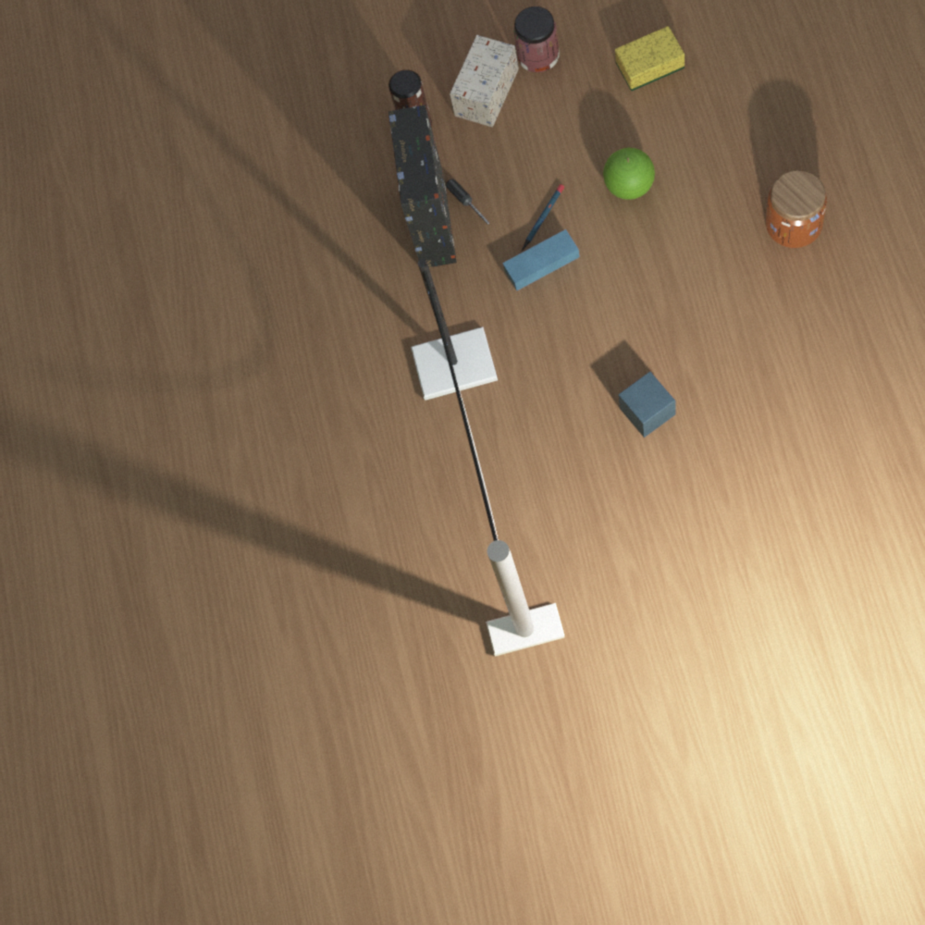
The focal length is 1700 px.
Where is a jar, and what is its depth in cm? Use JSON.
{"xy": [536, 39], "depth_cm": 274.3}
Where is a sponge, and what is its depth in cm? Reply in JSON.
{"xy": [649, 58], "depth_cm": 277.0}
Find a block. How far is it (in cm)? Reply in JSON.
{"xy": [541, 260], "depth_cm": 268.3}
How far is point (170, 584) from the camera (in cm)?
260.2
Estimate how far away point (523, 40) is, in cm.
275.5
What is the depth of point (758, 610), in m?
2.478
